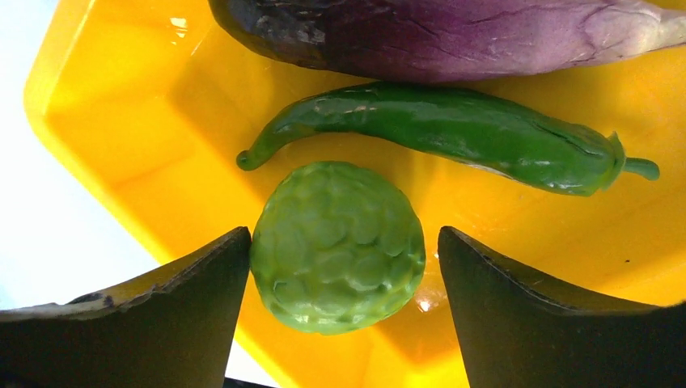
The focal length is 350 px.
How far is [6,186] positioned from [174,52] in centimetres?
20.4

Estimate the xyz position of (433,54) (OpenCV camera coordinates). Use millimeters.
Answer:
(29, -46, 114)

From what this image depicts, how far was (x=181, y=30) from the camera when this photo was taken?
0.155 m

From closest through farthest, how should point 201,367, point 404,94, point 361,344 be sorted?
point 201,367
point 404,94
point 361,344

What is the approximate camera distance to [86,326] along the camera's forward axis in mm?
55

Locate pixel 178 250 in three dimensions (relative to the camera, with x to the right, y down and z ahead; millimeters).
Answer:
(-72, 24, 148)

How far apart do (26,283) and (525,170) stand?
0.392 metres

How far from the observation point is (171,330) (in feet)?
0.269

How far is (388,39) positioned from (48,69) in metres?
0.125

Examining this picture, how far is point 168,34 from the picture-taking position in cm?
15.2

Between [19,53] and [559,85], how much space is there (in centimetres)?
29.3

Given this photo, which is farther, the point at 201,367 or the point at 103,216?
the point at 103,216

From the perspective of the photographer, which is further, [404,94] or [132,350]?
[404,94]

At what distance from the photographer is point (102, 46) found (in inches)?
5.13

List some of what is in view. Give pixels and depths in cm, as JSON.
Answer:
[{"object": "bumpy round green fruit", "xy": [338, 258], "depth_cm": 11.4}, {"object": "green cucumber", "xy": [454, 132], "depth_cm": 12.8}, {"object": "purple eggplant", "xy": [454, 36], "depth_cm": 11.0}, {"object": "yellow tray", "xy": [105, 105], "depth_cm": 15.5}]

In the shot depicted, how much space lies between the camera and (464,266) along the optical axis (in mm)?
118

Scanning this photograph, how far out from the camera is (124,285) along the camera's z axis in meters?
0.086

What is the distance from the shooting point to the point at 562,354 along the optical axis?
0.065 meters
